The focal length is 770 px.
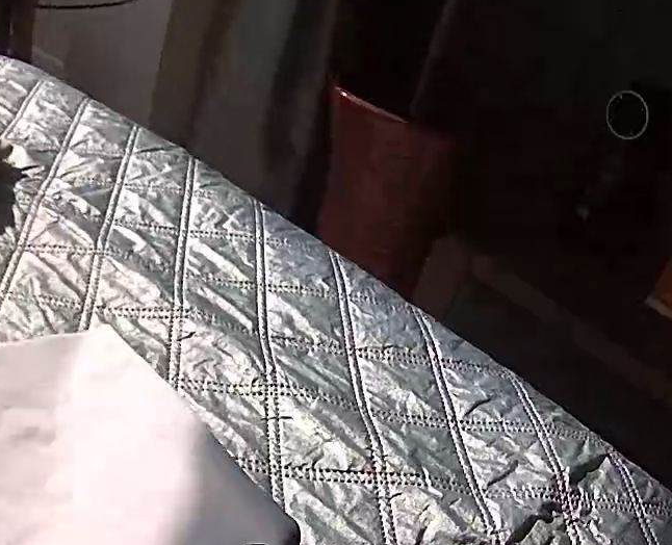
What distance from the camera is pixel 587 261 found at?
1.001m

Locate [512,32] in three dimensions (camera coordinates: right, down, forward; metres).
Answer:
(0.241, -0.332, 1.017)

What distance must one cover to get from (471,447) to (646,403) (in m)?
0.514

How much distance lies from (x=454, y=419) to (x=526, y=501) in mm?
65

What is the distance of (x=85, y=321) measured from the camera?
1.310 feet

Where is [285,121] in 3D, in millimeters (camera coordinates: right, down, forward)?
(-74, -231, 1171)

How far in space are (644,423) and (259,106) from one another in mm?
705

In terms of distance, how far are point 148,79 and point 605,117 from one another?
69.2 cm

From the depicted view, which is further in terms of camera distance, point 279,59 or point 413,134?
point 279,59

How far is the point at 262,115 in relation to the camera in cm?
115.9

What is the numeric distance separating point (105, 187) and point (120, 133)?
0.091m

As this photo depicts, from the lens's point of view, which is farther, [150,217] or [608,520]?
[150,217]

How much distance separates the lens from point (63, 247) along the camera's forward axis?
0.449m

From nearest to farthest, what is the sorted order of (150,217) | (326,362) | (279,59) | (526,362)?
(326,362)
(150,217)
(526,362)
(279,59)

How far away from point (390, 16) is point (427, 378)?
814 mm

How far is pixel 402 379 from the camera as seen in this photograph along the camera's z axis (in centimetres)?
42.6

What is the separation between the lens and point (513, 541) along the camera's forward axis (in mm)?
341

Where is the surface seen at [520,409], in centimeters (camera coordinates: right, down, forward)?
(10.5, 7.5, 42.9)

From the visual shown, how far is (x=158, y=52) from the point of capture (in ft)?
3.829

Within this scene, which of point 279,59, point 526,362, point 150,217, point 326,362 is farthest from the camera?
point 279,59

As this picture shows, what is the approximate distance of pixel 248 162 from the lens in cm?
119.3

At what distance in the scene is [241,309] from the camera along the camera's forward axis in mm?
442
